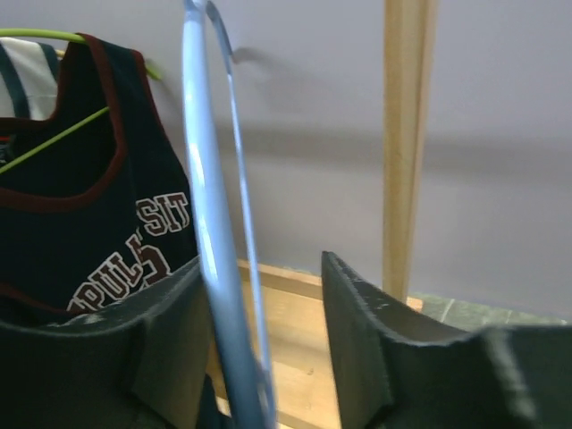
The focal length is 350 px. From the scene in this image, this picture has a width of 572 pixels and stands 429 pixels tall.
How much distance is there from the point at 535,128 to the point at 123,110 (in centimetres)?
44.9

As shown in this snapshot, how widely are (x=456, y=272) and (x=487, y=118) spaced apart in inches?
10.14

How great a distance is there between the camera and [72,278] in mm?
389

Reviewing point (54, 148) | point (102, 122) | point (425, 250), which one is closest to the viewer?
point (54, 148)

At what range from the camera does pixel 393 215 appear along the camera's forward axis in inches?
8.32

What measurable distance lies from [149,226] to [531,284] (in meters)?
0.534

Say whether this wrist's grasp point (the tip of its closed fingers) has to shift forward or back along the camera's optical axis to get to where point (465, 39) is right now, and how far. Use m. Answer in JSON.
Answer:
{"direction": "forward", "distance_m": 0.161}

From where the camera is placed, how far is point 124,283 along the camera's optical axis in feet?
1.442

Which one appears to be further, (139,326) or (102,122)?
(102,122)

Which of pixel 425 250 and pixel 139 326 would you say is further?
pixel 425 250

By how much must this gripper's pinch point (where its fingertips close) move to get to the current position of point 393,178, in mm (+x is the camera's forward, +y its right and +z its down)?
(40, 65, -39)

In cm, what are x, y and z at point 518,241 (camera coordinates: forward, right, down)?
(44.4, 30.0, 3.2)

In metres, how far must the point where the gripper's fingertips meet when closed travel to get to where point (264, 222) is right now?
0.458

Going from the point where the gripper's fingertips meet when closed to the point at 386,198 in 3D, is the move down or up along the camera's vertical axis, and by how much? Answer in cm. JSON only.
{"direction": "up", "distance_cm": 2.8}

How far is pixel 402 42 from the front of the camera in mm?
138

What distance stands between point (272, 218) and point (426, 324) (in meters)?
0.520

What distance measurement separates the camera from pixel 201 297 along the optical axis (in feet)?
0.363

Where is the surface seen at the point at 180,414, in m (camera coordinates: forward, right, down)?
(0.092, -0.028, 0.053)

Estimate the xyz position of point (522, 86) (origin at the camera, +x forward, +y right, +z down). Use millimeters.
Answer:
(320, 220, -121)

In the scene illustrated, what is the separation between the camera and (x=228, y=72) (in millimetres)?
409

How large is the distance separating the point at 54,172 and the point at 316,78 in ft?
0.989

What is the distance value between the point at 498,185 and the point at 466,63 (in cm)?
15.2

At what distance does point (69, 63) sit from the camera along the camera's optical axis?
0.377 meters

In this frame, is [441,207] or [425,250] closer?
[441,207]

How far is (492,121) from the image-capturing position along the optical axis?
1.152 feet

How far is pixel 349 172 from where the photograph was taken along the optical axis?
463 mm

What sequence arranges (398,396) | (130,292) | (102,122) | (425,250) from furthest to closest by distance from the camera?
(425,250) > (130,292) > (102,122) > (398,396)
